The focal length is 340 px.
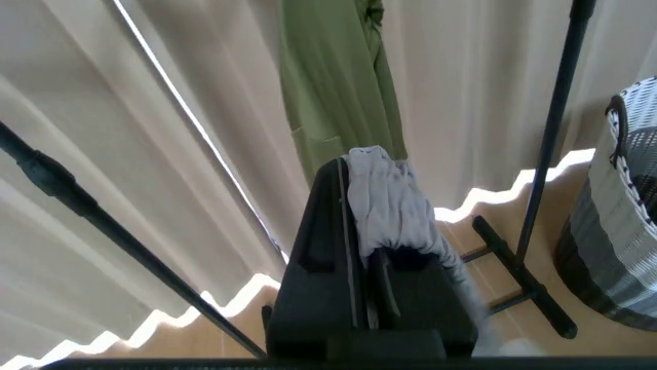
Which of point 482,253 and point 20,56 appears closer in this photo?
point 20,56

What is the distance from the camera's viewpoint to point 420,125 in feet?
2.554

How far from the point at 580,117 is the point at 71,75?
1.160 meters

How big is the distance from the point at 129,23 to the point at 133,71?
0.079 metres

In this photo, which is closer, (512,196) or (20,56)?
(20,56)

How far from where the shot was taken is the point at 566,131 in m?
0.908

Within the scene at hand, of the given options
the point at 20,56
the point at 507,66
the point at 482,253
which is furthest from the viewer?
the point at 482,253

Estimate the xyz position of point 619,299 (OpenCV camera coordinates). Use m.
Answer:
(0.592, 0.226, 0.662)

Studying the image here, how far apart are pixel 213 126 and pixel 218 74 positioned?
10.3 centimetres

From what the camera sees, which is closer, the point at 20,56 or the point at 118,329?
the point at 20,56

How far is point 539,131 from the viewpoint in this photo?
88.7cm

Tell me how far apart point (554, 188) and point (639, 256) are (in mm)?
528

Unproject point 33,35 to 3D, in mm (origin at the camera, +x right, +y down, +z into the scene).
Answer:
(-436, -226, 478)

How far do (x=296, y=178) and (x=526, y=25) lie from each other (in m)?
0.589

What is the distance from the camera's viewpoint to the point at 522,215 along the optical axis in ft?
3.208

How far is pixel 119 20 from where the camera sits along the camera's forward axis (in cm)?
48.3

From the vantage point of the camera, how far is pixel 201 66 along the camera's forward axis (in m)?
0.564

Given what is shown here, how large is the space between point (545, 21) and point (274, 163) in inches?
25.30

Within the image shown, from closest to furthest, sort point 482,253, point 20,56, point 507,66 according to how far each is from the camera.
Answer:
point 20,56 < point 507,66 < point 482,253

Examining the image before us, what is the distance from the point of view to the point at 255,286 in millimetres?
1006

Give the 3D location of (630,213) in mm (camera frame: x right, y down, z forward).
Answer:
(504, 42, 542)

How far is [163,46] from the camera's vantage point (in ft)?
1.712

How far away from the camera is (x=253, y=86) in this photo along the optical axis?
2.023 ft
